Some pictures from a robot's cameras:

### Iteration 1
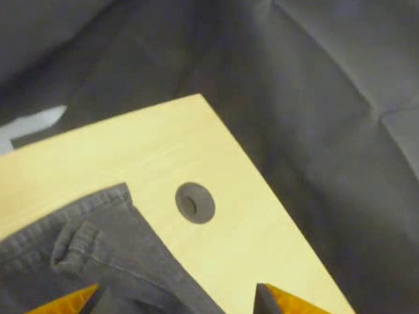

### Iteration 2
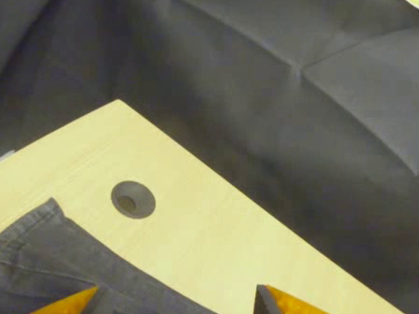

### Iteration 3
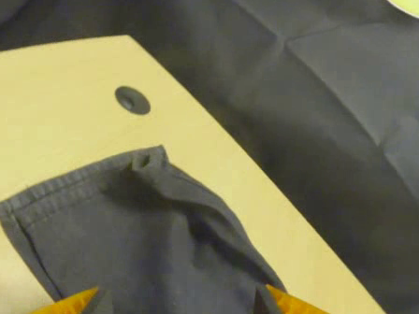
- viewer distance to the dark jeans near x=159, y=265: 263 millimeters
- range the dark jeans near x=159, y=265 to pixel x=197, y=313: 69 millimeters
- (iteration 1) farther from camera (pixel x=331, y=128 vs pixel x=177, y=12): Pixel x=177, y=12
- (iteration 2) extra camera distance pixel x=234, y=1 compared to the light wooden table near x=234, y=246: 146 millimeters
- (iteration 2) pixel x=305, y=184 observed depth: 648 millimeters
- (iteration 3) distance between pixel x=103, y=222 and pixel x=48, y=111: 173 millimeters
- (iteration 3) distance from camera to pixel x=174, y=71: 794 millimeters
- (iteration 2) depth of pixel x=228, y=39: 622 millimeters
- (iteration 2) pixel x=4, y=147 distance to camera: 1150 millimeters
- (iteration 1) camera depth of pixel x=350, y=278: 619 millimeters
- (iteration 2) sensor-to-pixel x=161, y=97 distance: 763 millimeters
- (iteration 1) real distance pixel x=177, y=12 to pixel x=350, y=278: 958 millimeters
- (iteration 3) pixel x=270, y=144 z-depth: 736 millimeters
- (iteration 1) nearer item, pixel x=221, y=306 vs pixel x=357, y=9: Pixel x=221, y=306
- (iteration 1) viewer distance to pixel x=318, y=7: 562 millimeters
